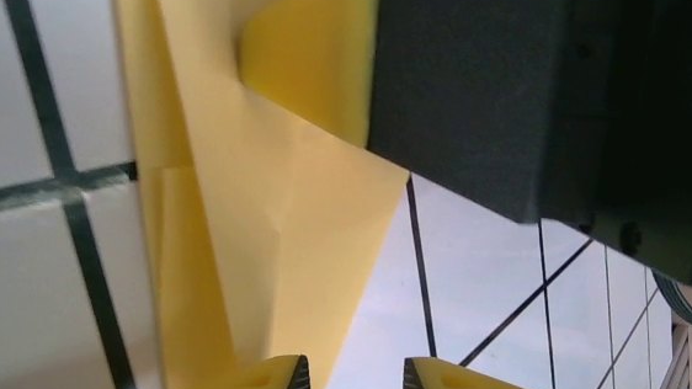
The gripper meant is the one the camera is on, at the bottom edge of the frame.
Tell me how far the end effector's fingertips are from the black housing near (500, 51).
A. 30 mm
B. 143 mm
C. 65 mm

C.

